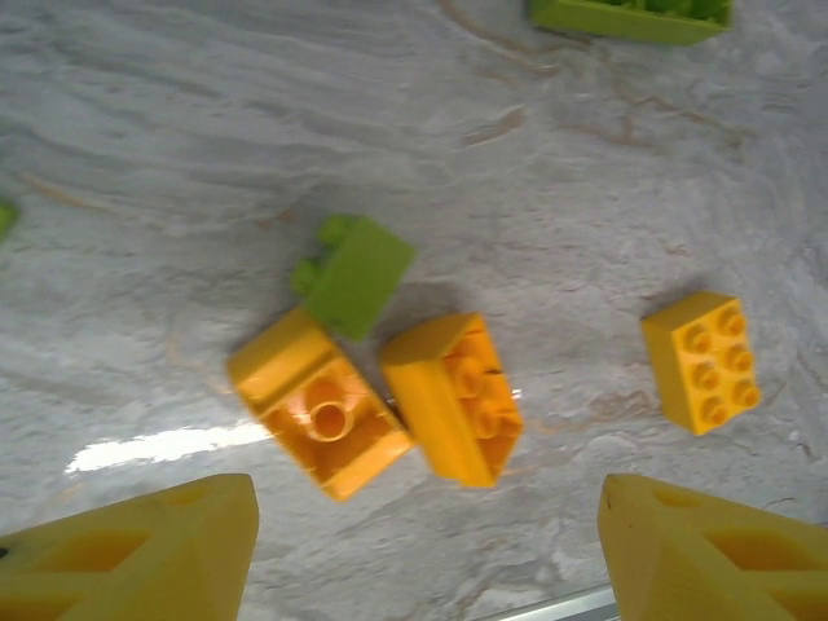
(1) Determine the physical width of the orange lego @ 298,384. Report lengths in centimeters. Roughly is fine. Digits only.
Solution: 3
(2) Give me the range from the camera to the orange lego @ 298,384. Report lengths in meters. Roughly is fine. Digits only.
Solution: 0.15
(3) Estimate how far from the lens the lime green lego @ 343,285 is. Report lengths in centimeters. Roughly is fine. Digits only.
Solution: 14
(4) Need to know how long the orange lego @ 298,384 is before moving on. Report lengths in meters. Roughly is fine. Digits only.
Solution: 0.06
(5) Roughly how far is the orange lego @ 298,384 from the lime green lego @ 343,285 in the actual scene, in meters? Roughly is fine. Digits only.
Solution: 0.03
